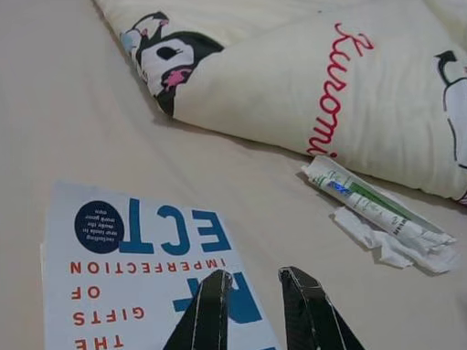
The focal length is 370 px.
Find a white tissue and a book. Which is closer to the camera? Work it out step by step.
White tissue: at (441, 259), depth ≈ 33.6 cm
Book: at (127, 258), depth ≈ 24.9 cm
Comparison: 24.9 < 33.6
Closer to the camera: book
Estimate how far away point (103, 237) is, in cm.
24.4
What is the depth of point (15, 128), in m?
0.373
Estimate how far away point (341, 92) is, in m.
0.366
